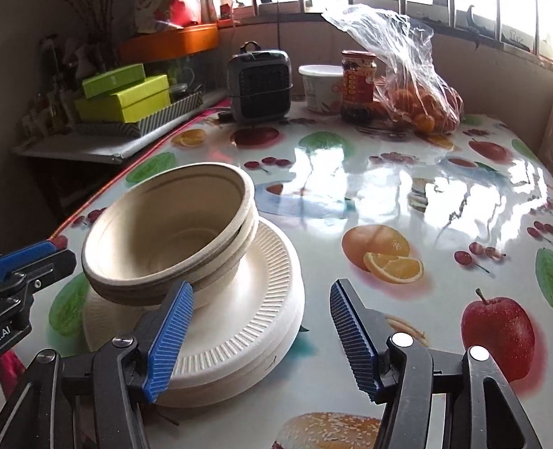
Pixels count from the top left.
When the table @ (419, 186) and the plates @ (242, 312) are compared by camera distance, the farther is the table.
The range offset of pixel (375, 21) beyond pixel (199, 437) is twelve inches.
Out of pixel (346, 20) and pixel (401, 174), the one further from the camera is pixel (346, 20).
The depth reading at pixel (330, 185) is thirteen inches.
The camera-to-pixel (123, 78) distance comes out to nineteen inches.
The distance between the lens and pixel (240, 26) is twenty-six inches.
